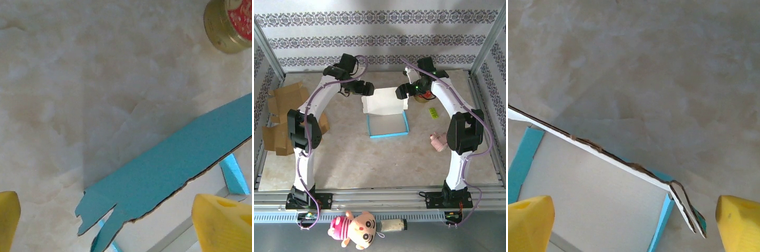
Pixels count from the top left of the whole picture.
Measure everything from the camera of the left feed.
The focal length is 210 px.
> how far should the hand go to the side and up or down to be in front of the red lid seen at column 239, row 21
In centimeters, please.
18.6 cm to the right, then 8.0 cm up
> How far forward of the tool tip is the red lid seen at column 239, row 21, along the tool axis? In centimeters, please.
25.4 cm
